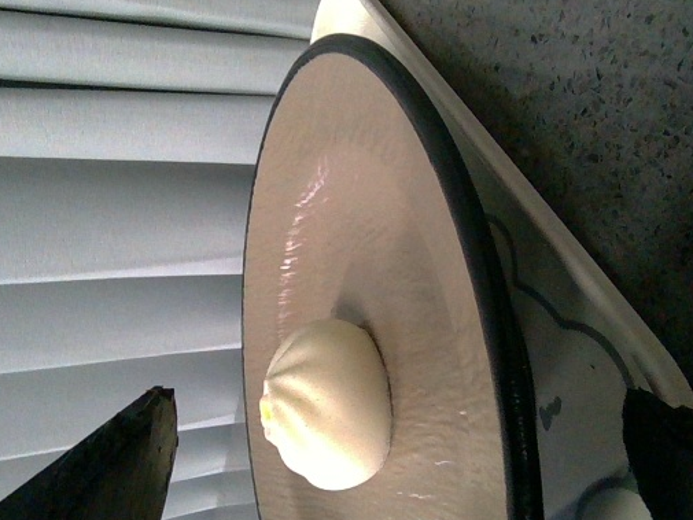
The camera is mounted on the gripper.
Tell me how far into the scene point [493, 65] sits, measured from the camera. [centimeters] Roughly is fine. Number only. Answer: 16
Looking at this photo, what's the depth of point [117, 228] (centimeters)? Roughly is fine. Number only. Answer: 38
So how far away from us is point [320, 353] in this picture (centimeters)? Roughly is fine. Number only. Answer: 17
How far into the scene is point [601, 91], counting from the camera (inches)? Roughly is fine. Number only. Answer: 5
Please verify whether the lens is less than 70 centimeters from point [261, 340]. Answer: yes
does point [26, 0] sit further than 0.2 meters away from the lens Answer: yes
